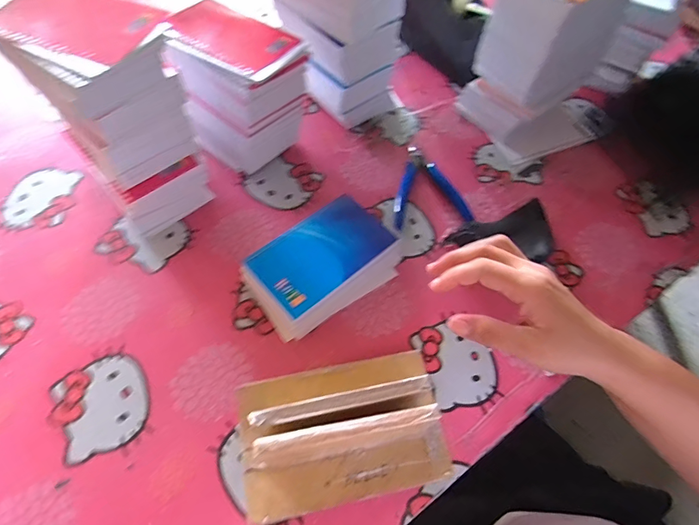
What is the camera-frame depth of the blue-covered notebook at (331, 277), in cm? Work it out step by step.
Edge pixels: (260, 307), (385, 226)
True size across the line of sight: about 14.6 cm
Apparent size = sqrt((385 - 260)^2 + (307 - 226)^2) = 149 px
Focal length: about 420 px
Distance from the camera = focal length * true size / apparent size = 420 * 14.6 / 149 = 41.2 cm
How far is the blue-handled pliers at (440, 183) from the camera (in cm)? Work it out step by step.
Edge pixels: (409, 146), (473, 221)
True size across the line of sight: about 11.4 cm
Apparent size = sqrt((473 - 409)^2 + (221 - 146)^2) = 99 px
Distance from the camera = focal length * true size / apparent size = 420 * 11.4 / 99 = 48.4 cm
